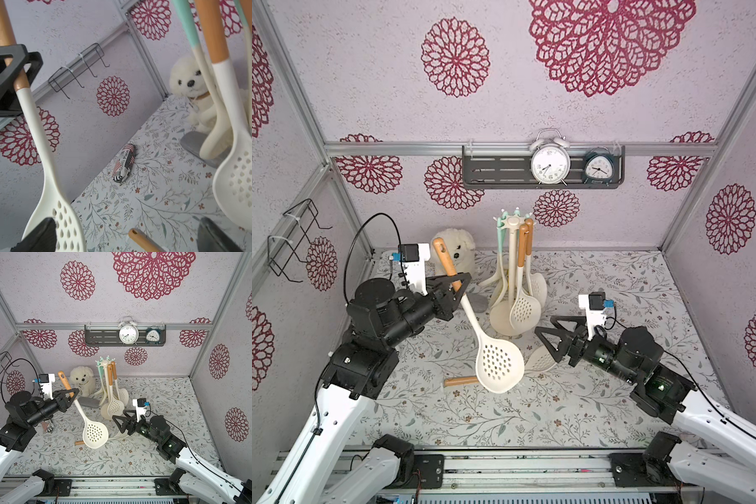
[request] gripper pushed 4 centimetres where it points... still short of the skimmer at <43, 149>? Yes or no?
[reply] yes
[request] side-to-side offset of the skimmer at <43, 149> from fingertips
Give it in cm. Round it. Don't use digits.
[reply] left nine centimetres
